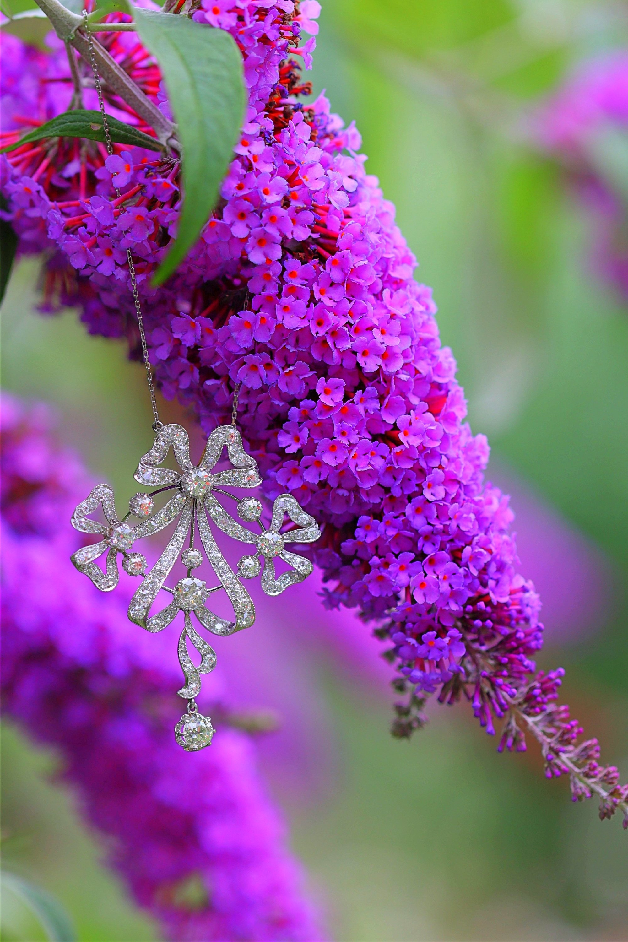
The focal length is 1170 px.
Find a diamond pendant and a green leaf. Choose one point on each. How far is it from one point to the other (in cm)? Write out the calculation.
Diamond pendant: at (193, 548), depth ≈ 24.6 cm
Green leaf: at (196, 112), depth ≈ 20.1 cm
Offset across the image ≈ 7.8 cm
Depth offset = 24.6 - 20.1 = 4.5 cm
Straight-line distance = sqrt(offset across the image^2 + depth offset^2) = sqrt(7.8^2 + 4.5^2) = 9.0 cm
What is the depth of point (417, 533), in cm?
23.7
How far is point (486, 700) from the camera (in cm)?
24.0
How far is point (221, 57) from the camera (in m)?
0.21
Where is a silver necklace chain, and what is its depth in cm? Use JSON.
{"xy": [128, 251], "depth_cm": 23.1}
